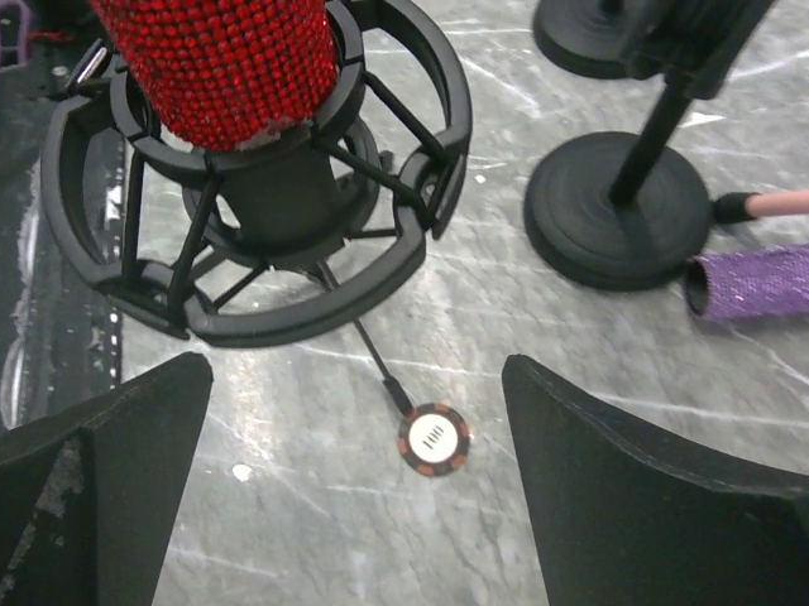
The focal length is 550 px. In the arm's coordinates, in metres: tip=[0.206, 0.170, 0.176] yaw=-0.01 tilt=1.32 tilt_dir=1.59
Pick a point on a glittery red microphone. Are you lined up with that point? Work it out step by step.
Glittery red microphone: at (230, 59)
Where the gripper would land if it went straight down: (351, 369)
Error right in the picture ≈ -0.008 m
Error up in the picture ≈ 0.025 m
Picture right, in the arm's axes = (cos(yaw), sin(yaw)) = (cos(-0.01), sin(-0.01)) = (1.000, -0.010)
Picture up, in the arm's axes = (-sin(yaw), cos(yaw)) = (0.010, 1.000)
Move = error right · picture right + error up · picture up = -0.008 · (1.000, -0.010) + 0.025 · (0.010, 1.000) = (-0.008, 0.025) m
New position = tip + move = (0.206, 0.170) + (-0.008, 0.025) = (0.198, 0.195) m
Distance to move = √((-0.008)² + 0.025²) = 0.026 m
Lined up (within 0.02 m)? 0.026 ≥ 0.02, so no
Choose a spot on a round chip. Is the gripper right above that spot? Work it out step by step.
Round chip: at (435, 432)
Where the gripper would land if it went straight down: (351, 369)
Error right in the picture ≈ 0.023 m
Error up in the picture ≈ 0.020 m, after correcting for the viewing angle (in raw pixels, the point is below the landing spot)
Picture right, in the arm's axes = (cos(yaw), sin(yaw)) = (cos(-0.01), sin(-0.01)) = (1.000, -0.010)
Picture up, in the arm's axes = (-sin(yaw), cos(yaw)) = (0.010, 1.000)
Move = error right · picture right + error up · picture up = 0.023 · (1.000, -0.010) + 0.020 · (0.010, 1.000) = (0.023, 0.020) m
New position = tip + move = (0.206, 0.170) + (0.023, 0.020) = (0.229, 0.190) m
Distance to move = √(0.023² + 0.020²) = 0.030 m
Lined up (within 0.02 m)? 0.030 ≥ 0.02, so no
